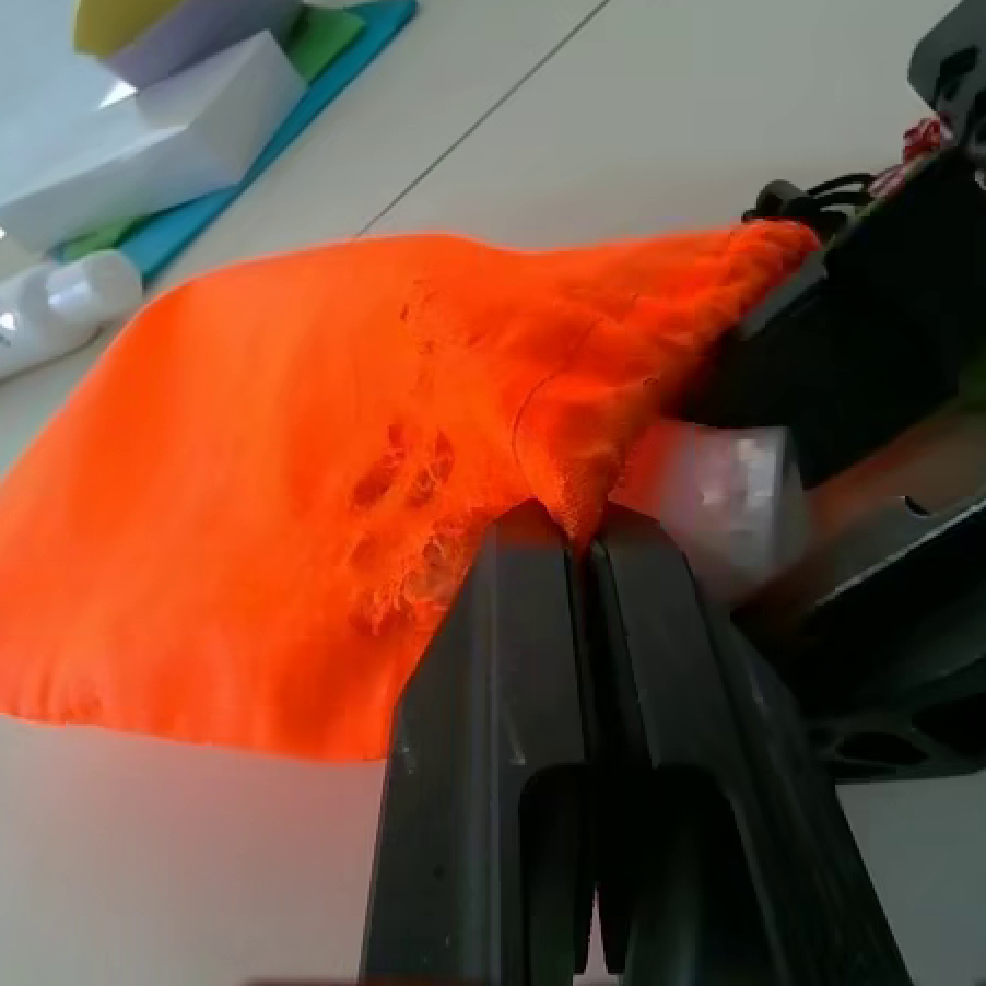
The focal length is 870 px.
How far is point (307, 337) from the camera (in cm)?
18.5
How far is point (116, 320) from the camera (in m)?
0.372
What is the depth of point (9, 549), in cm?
22.2
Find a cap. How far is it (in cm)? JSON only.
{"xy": [95, 291], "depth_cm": 35.7}
